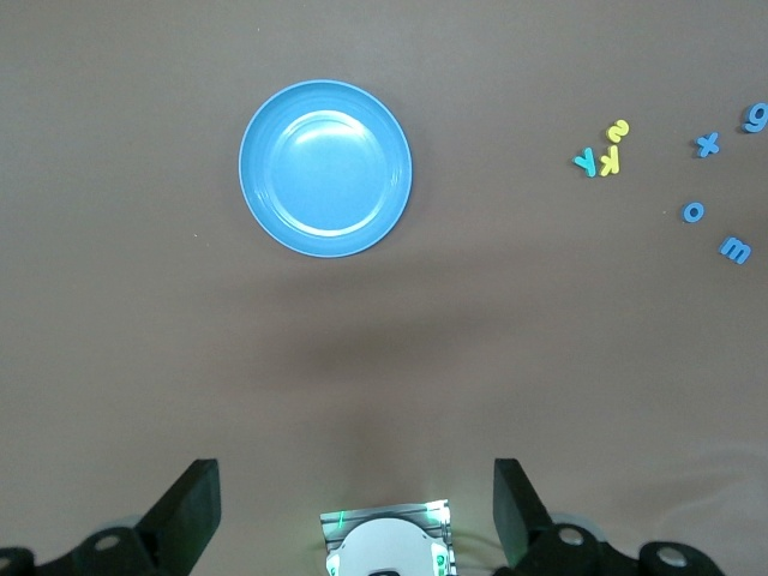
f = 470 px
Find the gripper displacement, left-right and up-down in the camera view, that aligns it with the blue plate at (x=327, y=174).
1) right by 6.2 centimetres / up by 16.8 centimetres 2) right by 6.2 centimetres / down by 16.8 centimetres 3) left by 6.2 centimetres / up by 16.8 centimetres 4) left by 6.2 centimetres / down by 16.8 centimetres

3

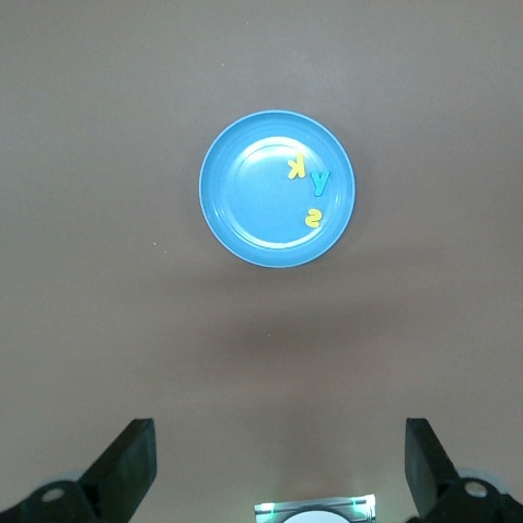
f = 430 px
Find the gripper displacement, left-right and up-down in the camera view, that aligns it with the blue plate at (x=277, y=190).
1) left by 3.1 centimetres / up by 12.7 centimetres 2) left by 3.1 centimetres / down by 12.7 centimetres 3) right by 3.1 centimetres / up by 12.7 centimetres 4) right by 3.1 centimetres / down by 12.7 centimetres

1

